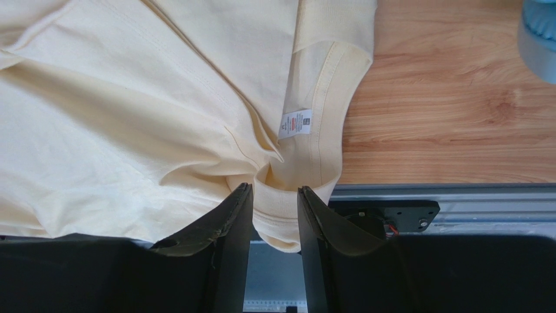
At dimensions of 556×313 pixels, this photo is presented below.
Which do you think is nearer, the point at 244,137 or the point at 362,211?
the point at 244,137

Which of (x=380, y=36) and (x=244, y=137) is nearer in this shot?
(x=380, y=36)

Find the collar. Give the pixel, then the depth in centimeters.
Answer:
[326,130], 26.6 centimeters

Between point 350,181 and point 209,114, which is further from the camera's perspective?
point 350,181

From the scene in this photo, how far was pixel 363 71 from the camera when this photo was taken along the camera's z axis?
220 mm

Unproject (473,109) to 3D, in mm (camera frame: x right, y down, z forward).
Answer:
(180, -41, 250)

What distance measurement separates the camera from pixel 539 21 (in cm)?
13.5

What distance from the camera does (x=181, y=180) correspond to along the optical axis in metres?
0.32

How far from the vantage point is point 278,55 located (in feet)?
0.71

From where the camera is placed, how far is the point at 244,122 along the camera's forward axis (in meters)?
0.26

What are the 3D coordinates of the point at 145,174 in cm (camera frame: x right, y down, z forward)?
(-15.0, 2.2, 32.4)

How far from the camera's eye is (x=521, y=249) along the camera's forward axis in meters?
0.03

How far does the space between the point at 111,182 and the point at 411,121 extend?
1.144 ft

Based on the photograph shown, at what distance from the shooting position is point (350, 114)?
258 millimetres

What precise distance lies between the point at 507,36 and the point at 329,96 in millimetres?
132

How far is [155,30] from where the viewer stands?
20.3cm

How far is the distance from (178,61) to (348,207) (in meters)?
0.26

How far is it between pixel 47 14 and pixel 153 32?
0.236 ft
